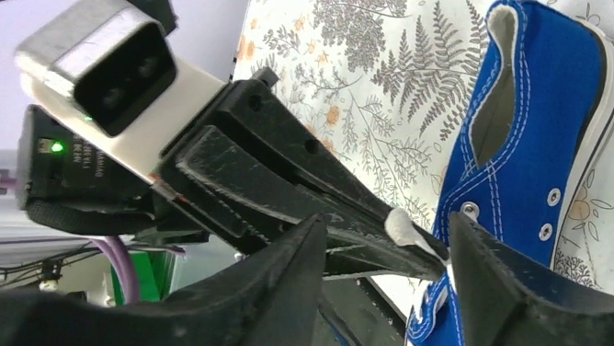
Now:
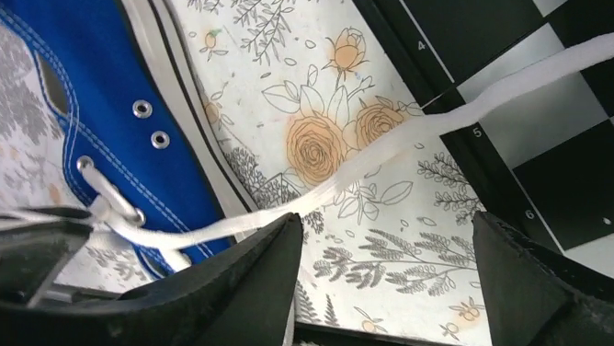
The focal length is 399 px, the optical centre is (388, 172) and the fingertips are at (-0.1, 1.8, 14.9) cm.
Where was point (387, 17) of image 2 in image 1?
out of view
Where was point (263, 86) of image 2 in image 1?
out of view
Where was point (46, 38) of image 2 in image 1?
[534, 95]
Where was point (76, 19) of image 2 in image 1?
[566, 88]
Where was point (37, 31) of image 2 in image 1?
[531, 85]
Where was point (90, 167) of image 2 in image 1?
[474, 215]
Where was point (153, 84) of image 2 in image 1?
[570, 171]
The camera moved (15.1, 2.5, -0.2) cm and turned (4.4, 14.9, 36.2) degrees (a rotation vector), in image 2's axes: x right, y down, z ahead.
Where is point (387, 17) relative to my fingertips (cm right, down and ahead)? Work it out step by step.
Same point in image 1: out of view, so can't triangulate
Estimated depth ≈ 14.7 cm
Right of the camera = (x - centre x) × depth / focal length = (387 - 388) × 14.7 / 399 = 0.0 cm
Down from the camera = (y - centre y) × depth / focal length = (17 - 172) × 14.7 / 399 = -5.7 cm
From the fingertips = (right, down, depth) - fingertips = (0.0, -5.7, 14.7) - (-0.1, 1.8, 14.9) = (0.1, -7.5, -0.2) cm
Is that point where the fingertips would close? no
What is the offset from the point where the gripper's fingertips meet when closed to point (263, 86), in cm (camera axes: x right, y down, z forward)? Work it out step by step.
Same point in image 1: out of view, so can't triangulate
Estimated depth ≈ 21.2 cm
Right of the camera = (x - centre x) × depth / focal length = (263 - 388) × 21.2 / 399 = -6.6 cm
Down from the camera = (y - centre y) × depth / focal length = (86 - 172) × 21.2 / 399 = -4.6 cm
From the fingertips = (right, down, depth) - fingertips = (-6.6, -4.6, 21.2) - (-0.1, 1.8, 14.9) = (-6.5, -6.4, 6.3) cm
Is that point where the fingertips would close? no
